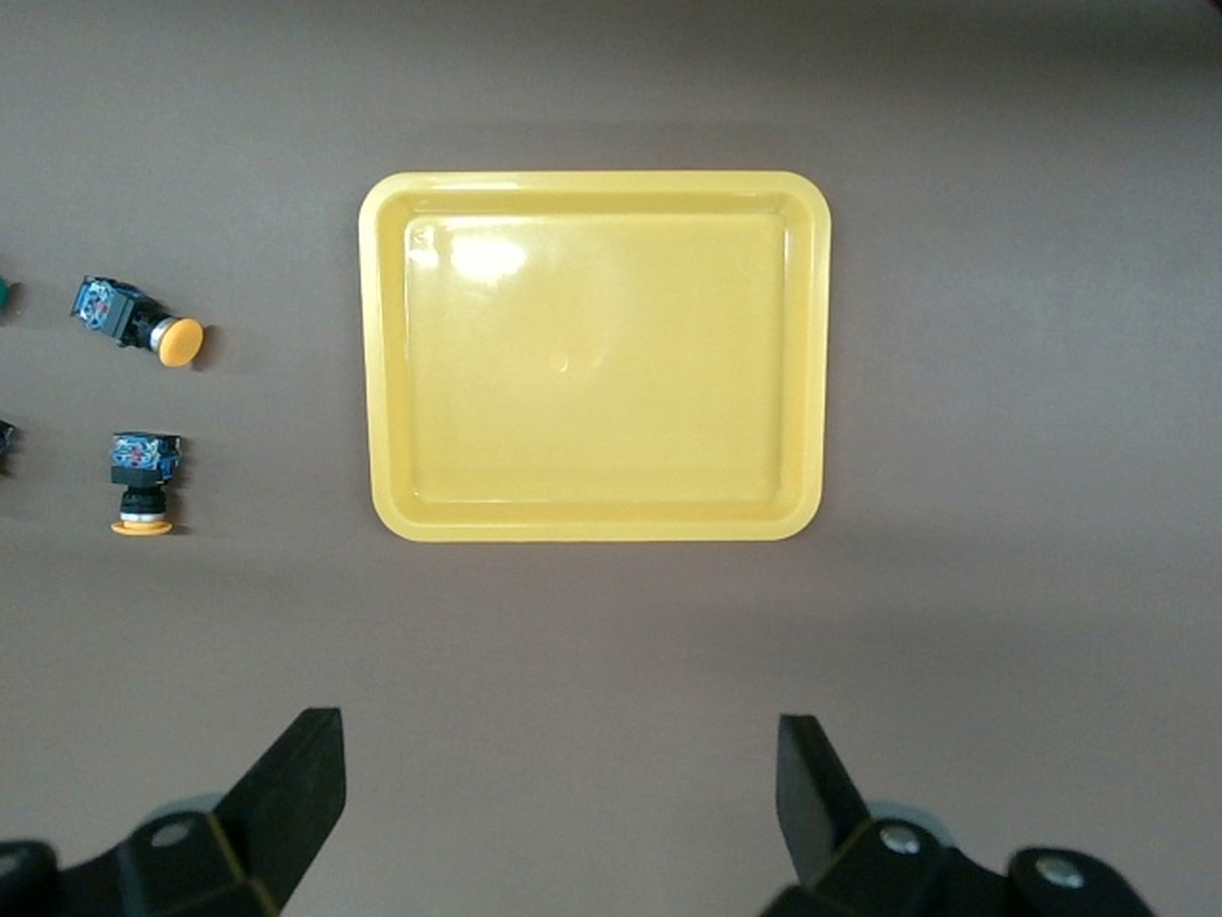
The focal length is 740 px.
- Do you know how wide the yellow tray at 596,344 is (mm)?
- 333 mm.
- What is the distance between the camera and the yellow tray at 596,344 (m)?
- 0.559 m.
